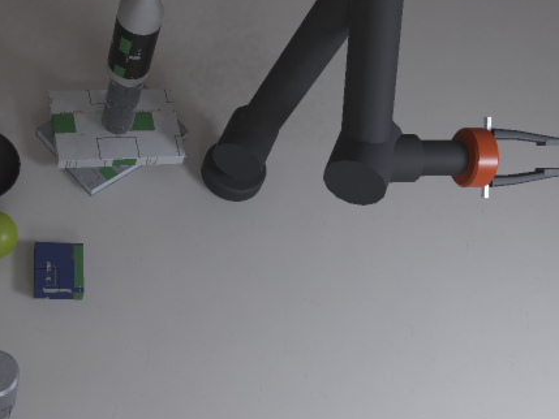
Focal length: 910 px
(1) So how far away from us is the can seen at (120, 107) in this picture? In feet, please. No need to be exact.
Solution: Roughly 5 ft.
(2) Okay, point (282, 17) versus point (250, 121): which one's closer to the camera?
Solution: Point (250, 121).
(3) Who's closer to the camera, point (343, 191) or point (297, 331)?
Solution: Point (343, 191).
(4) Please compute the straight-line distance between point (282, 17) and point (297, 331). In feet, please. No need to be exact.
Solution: Roughly 2 ft.
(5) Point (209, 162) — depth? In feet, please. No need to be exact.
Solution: Roughly 5 ft.
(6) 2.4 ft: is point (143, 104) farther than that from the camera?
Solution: Yes.
